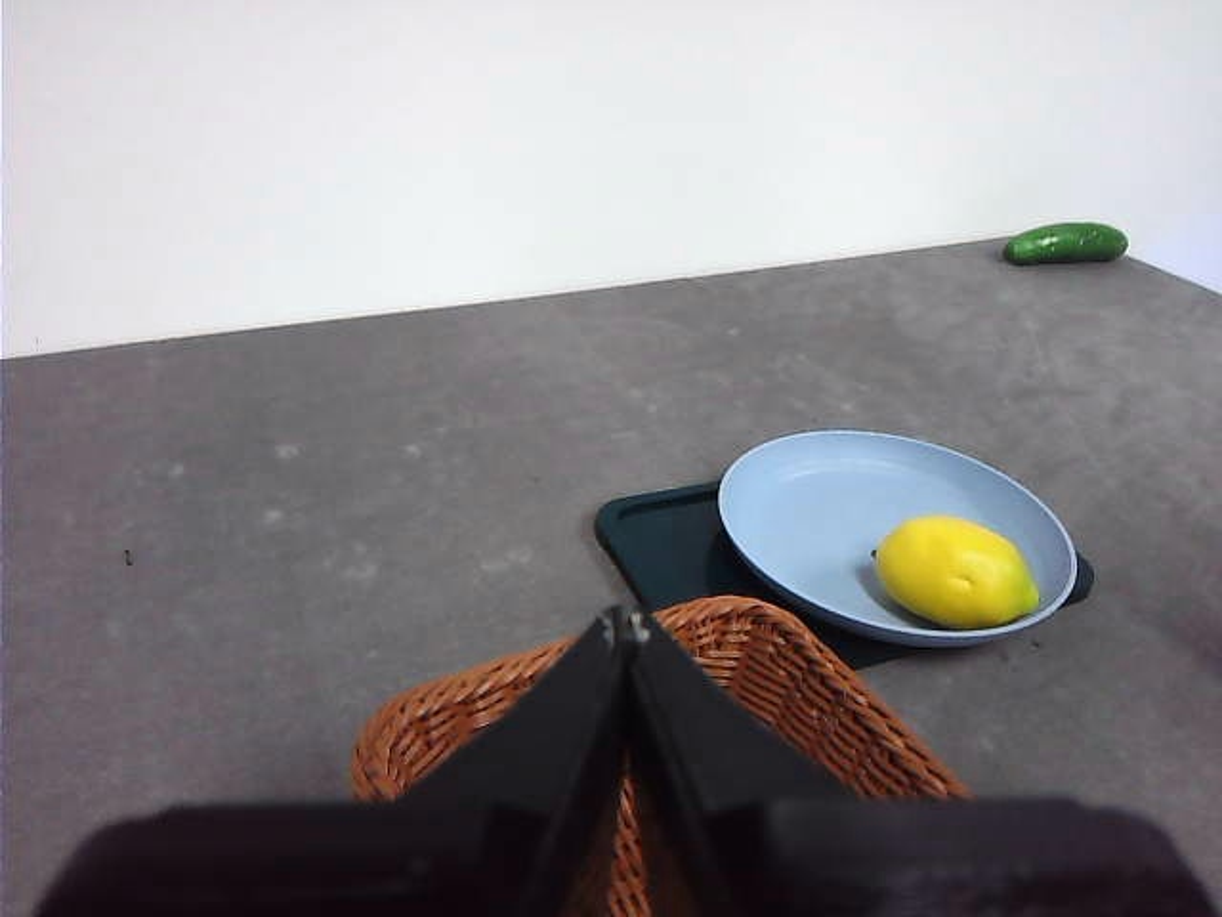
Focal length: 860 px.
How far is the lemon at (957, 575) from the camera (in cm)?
45.8
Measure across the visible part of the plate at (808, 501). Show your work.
Actual span ≈ 20.0 cm
Edges: (718, 494), (1071, 583)
Span in pixels = √((1071 − 718)² + (583 − 494)²) = 364 px
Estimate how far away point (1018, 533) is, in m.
0.533
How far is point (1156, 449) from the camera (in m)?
0.670
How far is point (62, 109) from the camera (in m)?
0.611
